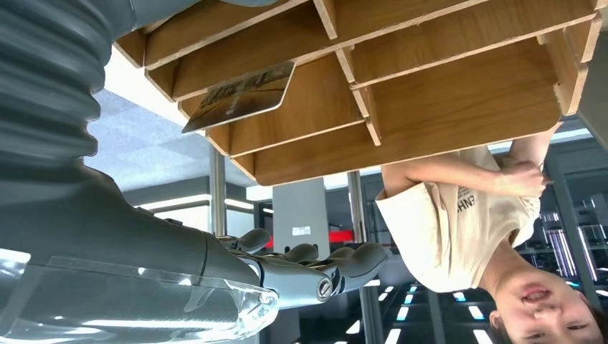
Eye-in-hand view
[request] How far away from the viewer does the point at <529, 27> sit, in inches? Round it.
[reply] 5 inches.
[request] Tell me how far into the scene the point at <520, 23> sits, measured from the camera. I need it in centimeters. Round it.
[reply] 13 centimeters.
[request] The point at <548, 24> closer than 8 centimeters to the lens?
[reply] Nope.
